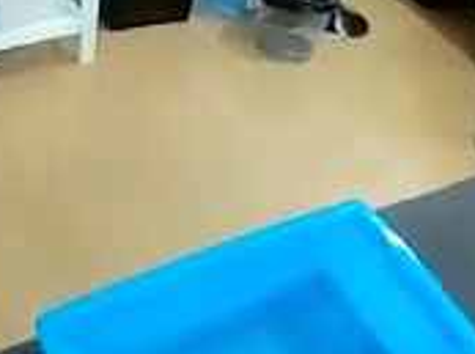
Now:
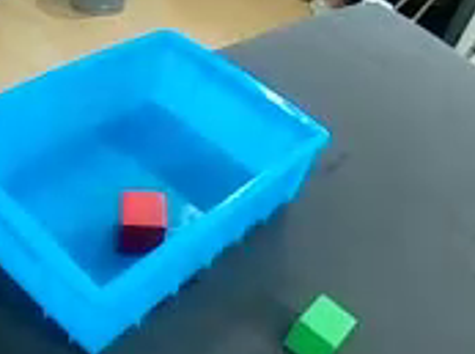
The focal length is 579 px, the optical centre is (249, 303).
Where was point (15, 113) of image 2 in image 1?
[155, 301]
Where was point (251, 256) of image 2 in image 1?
out of view
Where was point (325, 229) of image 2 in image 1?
out of view
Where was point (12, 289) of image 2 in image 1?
out of view
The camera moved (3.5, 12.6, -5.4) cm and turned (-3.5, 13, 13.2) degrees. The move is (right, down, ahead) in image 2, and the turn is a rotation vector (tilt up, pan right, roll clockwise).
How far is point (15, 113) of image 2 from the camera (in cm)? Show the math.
Same point in image 1: (155, 301)
Lens distortion: too large to triangulate
Estimated depth ~ 34.7 cm
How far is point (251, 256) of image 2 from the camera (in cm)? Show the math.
Same point in image 1: out of view, so can't triangulate
Estimated depth ~ 41.1 cm
